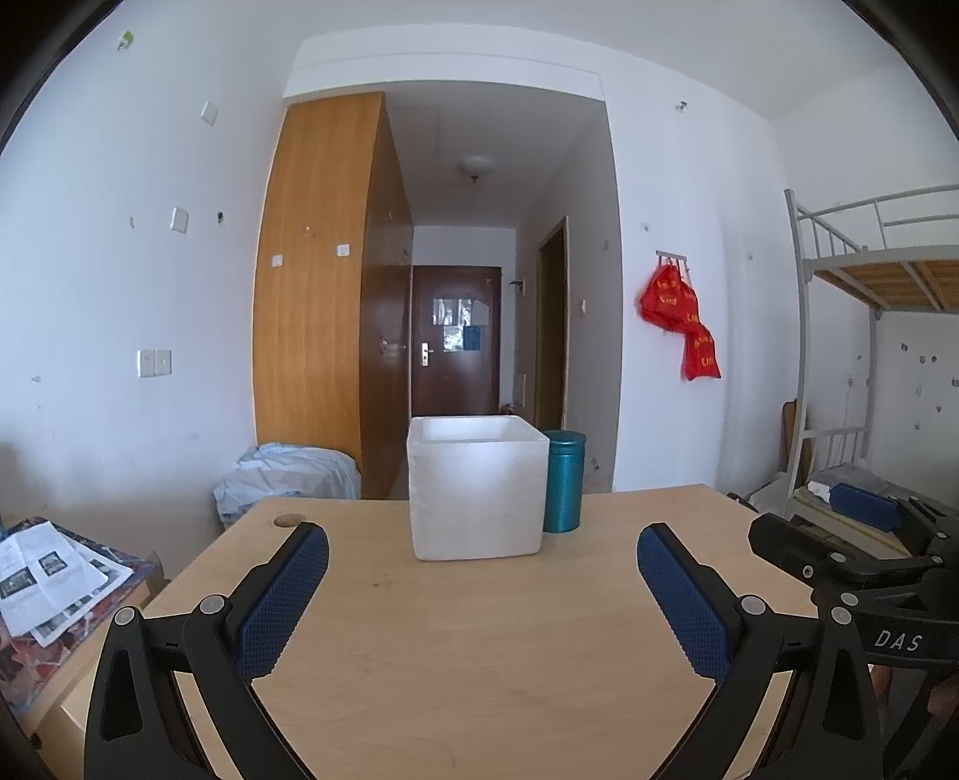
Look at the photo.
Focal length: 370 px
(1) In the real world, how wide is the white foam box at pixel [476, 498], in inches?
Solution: 6.8 in.
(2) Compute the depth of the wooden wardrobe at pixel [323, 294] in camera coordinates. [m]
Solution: 1.631 m.
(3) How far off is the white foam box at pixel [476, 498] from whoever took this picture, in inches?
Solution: 17.8 in.
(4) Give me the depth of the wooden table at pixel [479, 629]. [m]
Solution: 0.331 m.
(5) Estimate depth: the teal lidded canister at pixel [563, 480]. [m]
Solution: 0.536 m.
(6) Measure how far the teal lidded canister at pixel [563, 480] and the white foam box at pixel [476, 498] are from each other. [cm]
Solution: 15.4 cm.
